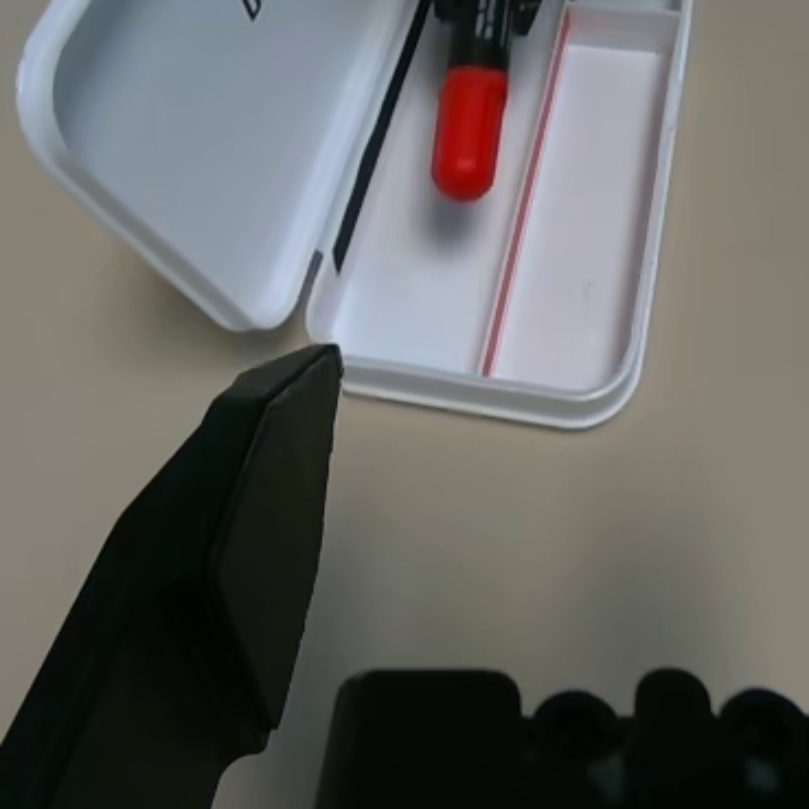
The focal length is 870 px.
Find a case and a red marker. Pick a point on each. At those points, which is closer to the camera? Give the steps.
Case: at (233, 69), depth ~ 20.3 cm
Red marker: at (481, 47), depth ~ 22.5 cm
Depths: 20.3 < 22.5
Closer: case
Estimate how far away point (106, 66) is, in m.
0.17
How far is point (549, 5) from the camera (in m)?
0.28
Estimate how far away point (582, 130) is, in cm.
26.0
